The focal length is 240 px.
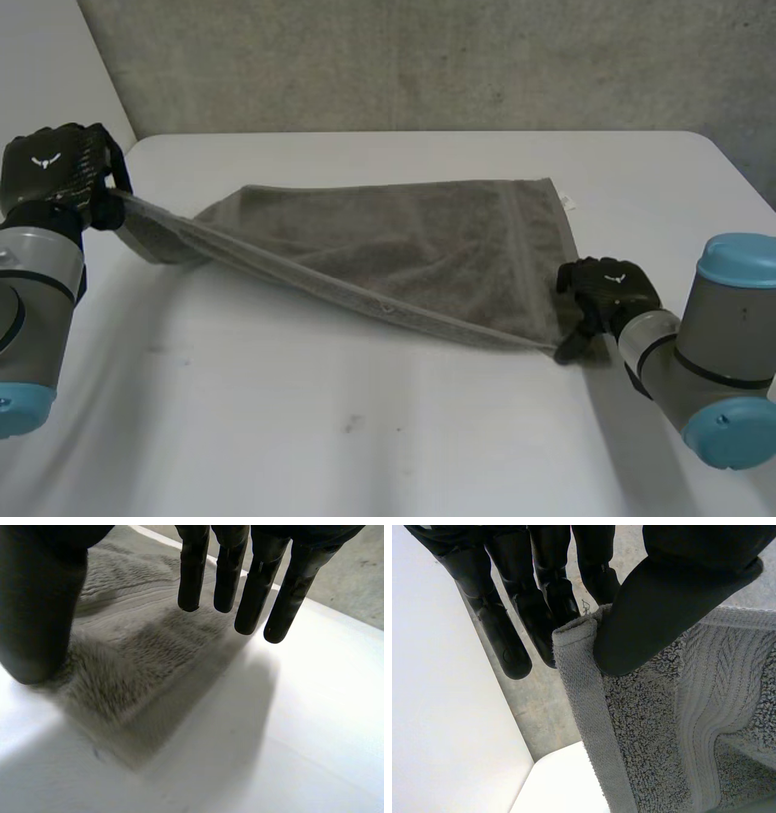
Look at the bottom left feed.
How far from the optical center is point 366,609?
52.7 cm

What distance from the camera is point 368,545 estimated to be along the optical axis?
1.582ft

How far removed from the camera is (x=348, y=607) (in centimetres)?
53.8

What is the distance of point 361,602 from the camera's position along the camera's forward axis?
526mm

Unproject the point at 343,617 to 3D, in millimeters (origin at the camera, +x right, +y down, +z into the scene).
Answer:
(342, -109, 519)

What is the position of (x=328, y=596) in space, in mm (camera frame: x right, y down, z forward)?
(321, -165, 545)

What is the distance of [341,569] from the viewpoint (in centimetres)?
51.5

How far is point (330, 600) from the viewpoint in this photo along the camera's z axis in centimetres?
54.7

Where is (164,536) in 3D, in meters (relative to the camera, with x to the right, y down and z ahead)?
(-0.068, -0.351, 0.632)

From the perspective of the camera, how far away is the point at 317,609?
0.51 m

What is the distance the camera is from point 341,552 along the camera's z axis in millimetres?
503

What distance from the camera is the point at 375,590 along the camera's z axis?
507mm

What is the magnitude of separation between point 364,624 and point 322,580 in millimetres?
134
